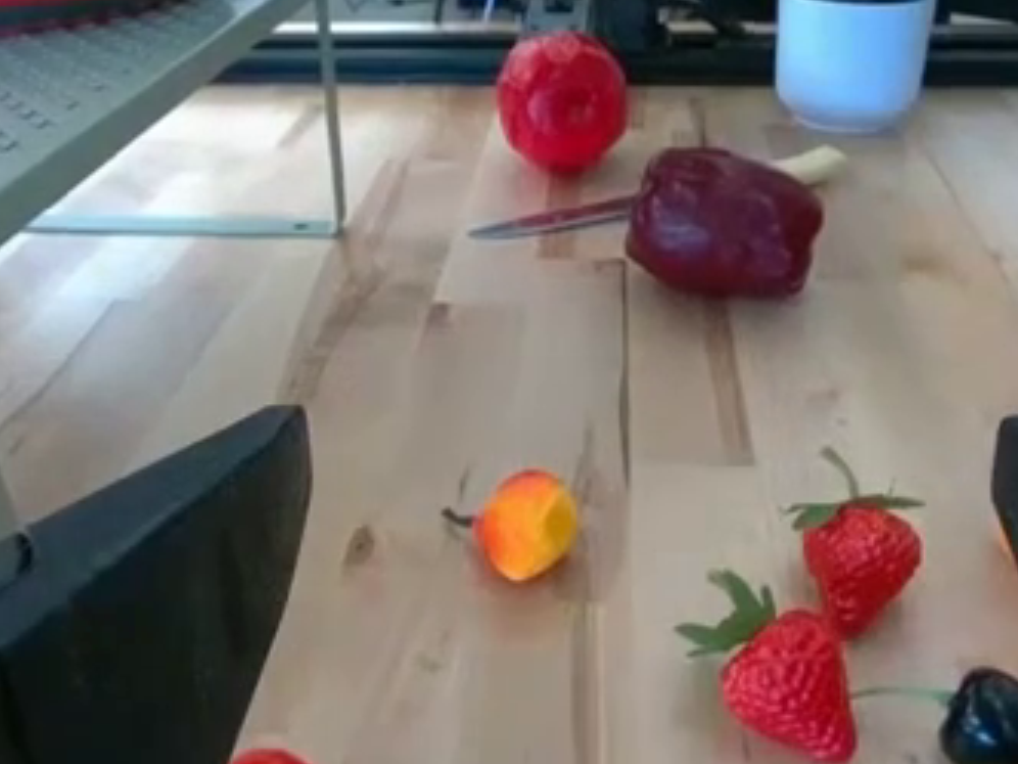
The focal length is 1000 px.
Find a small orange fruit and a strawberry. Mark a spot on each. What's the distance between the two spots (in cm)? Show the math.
Small orange fruit: at (528, 520), depth: about 30.4 cm
Strawberry: at (786, 694), depth: about 24.9 cm
Difference in the image plane: about 7.4 cm
Depth difference = 30.4 - 24.9 = 5.5 cm
Total distance = sqrt(difference in the image plane^2 + depth difference^2) = sqrt(7.4^2 + 5.5^2) = 9.2 cm
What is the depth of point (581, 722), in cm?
26.9
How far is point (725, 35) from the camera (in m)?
0.79
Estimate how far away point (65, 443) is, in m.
0.38
